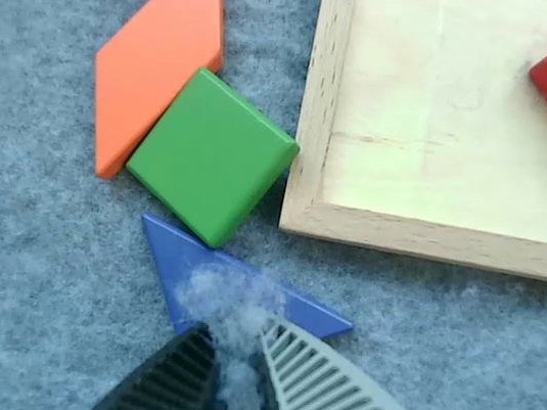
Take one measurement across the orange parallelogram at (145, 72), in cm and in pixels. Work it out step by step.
Real size ≈ 2.6 cm
Edges: (111, 37), (173, 100)
Apparent size = √((173 - 111)² + (100 - 37)²) = 88 px
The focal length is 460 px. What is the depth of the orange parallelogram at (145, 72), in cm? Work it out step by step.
Depth = focal length · real size / apparent size = 460 · 2.6 / 88 = 13.6 cm
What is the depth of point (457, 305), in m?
0.129
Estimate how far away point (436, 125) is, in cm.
13.0
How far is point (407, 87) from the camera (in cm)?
13.1
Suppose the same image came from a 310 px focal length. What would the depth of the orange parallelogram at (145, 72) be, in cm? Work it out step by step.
Depth = focal length · real size / apparent size = 310 · 2.6 / 88 = 9.2 cm
